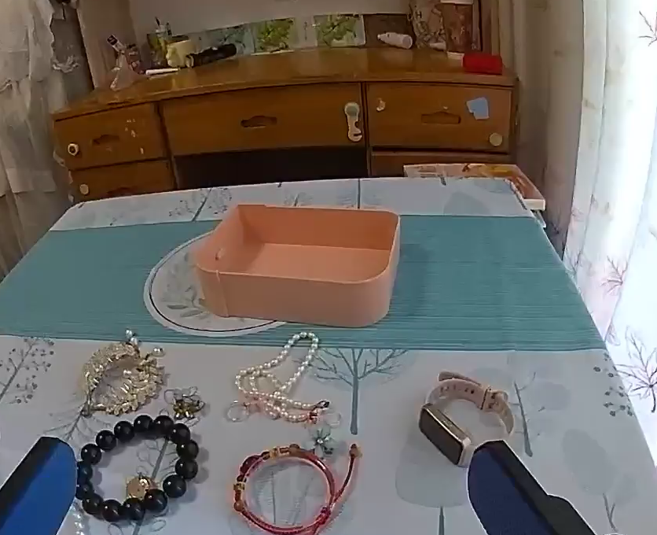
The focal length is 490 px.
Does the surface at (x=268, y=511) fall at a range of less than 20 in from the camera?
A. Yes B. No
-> A.
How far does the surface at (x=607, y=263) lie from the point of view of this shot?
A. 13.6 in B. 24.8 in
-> B.
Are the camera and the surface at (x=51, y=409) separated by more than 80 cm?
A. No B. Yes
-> A.
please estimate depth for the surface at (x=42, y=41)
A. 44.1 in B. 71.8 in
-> A.
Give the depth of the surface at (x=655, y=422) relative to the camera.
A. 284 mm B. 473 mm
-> B.
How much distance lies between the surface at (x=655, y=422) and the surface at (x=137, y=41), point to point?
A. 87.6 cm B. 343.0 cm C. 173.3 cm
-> C.
